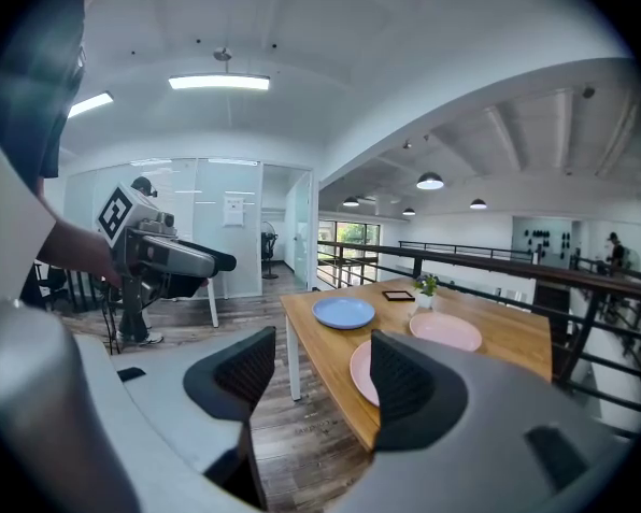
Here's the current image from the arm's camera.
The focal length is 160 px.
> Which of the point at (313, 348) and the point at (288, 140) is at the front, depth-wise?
point at (313, 348)
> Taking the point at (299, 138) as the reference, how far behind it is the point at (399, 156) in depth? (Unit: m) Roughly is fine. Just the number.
1.1
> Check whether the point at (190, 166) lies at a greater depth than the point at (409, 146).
No.
